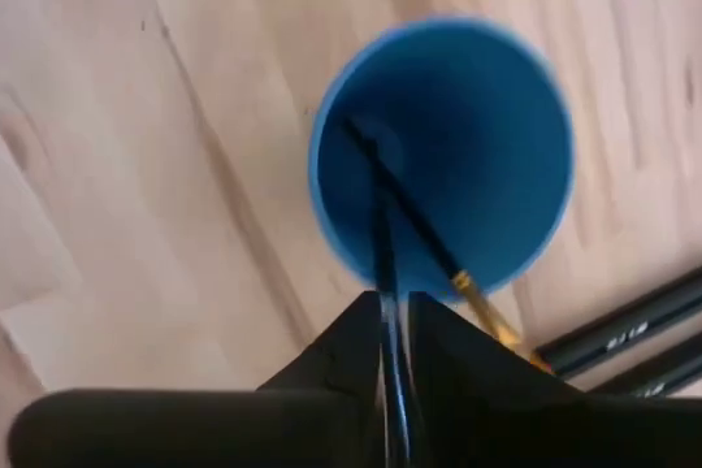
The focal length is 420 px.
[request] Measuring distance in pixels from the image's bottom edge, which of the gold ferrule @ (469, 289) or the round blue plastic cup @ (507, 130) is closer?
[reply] the gold ferrule
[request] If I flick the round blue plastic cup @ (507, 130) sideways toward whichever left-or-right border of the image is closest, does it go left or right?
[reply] right
